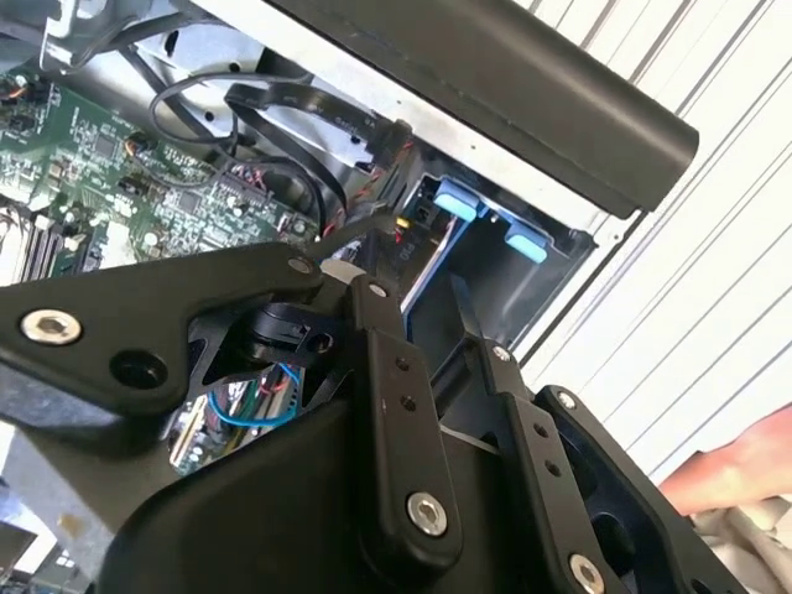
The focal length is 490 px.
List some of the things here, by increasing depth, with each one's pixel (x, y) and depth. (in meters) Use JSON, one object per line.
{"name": "black cable", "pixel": [334, 110], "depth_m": 0.141}
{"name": "blue plastic drive bracket", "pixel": [456, 199], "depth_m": 0.177}
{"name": "blue plastic drive bracket", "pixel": [527, 241], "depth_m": 0.183}
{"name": "black cable", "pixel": [102, 42], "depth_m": 0.185}
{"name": "black cable", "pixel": [135, 34], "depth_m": 0.195}
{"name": "black cable", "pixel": [182, 86], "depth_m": 0.219}
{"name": "black cable", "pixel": [302, 154], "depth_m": 0.226}
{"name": "black cable", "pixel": [181, 111], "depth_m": 0.309}
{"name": "black cable", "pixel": [287, 166], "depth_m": 0.309}
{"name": "black cable", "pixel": [217, 173], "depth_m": 0.310}
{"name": "green circuit board", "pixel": [66, 162], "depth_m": 0.317}

